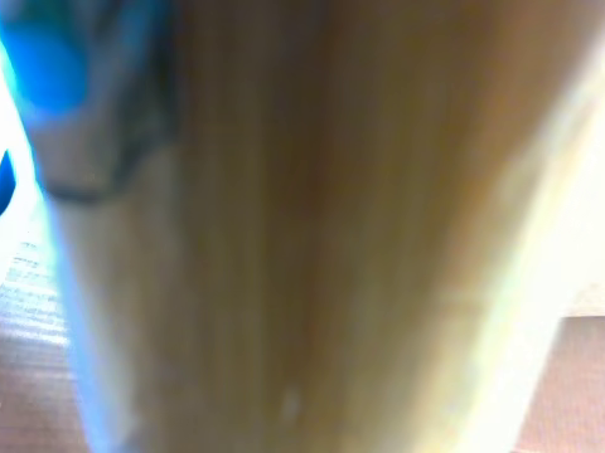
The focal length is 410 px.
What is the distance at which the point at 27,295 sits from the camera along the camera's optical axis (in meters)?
0.183

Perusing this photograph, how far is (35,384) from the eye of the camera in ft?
0.599

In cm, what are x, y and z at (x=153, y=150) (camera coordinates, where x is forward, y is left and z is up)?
(8.2, 3.1, 1.6)

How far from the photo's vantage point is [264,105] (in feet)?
0.278

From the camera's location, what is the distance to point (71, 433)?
0.190 metres

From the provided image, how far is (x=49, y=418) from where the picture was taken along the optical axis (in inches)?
7.24

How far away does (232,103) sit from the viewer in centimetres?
8.3

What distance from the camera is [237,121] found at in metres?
0.084

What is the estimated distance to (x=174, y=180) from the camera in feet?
0.275

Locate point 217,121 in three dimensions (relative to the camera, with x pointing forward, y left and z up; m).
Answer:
(0.083, 0.018, 0.022)

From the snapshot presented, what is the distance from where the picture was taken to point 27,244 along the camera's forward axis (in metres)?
0.176
